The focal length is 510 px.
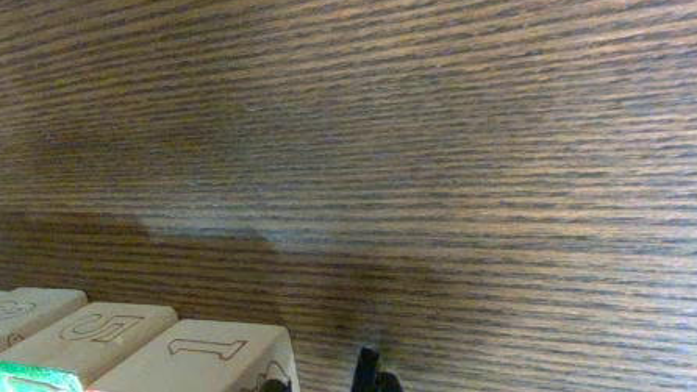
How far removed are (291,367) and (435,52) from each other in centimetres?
7.0

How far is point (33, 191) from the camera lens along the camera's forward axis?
128mm

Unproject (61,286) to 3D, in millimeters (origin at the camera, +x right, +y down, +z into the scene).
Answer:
(-81, 25, 134)

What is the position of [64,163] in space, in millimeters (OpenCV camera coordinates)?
(-71, -8, 121)

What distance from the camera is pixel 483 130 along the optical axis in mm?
86

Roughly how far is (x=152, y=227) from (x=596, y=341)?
0.09 metres

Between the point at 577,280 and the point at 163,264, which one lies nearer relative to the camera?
the point at 577,280

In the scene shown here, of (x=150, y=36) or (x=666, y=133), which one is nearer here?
(x=666, y=133)

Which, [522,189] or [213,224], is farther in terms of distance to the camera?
[213,224]

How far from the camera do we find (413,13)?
8.5 centimetres

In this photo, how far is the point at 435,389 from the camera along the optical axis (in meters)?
0.10

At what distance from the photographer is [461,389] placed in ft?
0.32

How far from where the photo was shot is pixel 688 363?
0.08m

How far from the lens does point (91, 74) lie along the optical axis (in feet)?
0.37

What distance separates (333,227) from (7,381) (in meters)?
0.08

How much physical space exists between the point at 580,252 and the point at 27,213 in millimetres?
134

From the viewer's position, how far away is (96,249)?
0.410 ft

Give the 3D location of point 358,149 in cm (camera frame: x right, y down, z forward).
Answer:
(0.2, -0.8, 9.4)

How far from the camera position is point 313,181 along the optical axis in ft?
0.32

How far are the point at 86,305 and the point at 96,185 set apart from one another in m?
0.03
